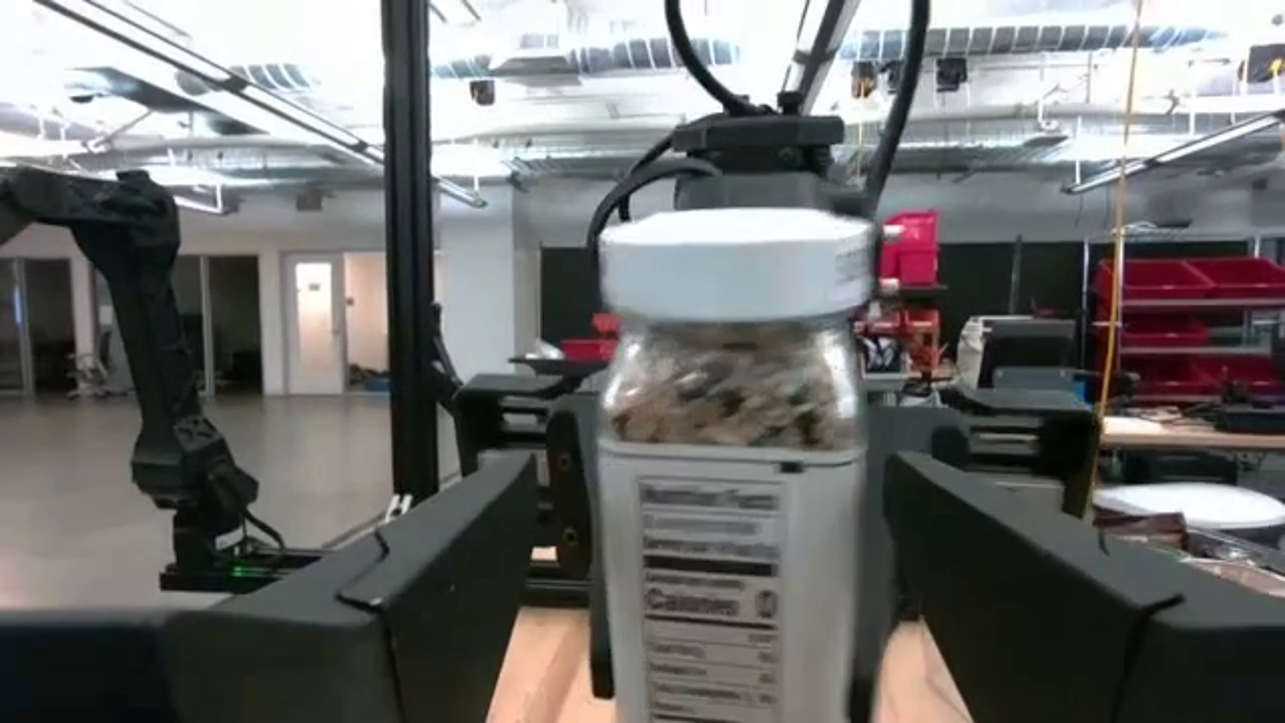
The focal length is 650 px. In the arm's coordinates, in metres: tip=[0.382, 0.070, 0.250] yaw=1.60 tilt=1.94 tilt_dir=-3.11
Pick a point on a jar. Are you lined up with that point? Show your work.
Jar: at (735, 472)
Spot straight below the gripper: (709, 596)
Offset right in the picture ≈ 0.003 m
Offset up in the picture ≈ -0.008 m (measured parallel to the ground, though from here the point appears above the landing spot)
Picture right, in the arm's axes = (cos(yaw), sin(yaw)) = (cos(1.60), sin(1.60)) = (-0.029, 1.000)
Picture up, in the arm's axes = (-sin(yaw), cos(yaw)) = (-1.000, -0.029)
Move = offset right × picture right + offset up × picture up = 0.003 × (-0.029, 1.000) + (-0.008) × (-1.000, -0.029) = (0.008, 0.003) m
New position = tip + move = (0.382, 0.070) + (0.008, 0.003) = (0.390, 0.073) m
Length of the move = √(0.008² + 0.003²) = 0.009 m
Lined up (within 0.02 m)? 0.009 < 0.02, so yes
